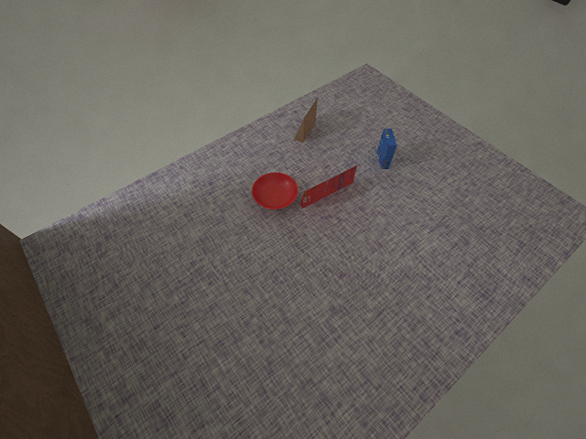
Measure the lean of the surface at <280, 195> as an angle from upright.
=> 90°.
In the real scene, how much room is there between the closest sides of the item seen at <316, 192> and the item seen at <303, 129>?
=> 0.155m.
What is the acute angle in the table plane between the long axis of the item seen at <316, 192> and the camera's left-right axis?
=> 32°.
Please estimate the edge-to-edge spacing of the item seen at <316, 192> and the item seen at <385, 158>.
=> 0.080m.
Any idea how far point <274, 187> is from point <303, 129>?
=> 0.165m.
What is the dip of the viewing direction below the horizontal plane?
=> 57°.
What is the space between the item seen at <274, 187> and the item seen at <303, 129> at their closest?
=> 0.126m.
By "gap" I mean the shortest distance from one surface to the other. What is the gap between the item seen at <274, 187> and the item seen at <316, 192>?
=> 0.012m.
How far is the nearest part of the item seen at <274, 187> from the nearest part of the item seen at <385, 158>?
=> 0.207m.
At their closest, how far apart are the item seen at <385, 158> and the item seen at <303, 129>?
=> 0.175m.
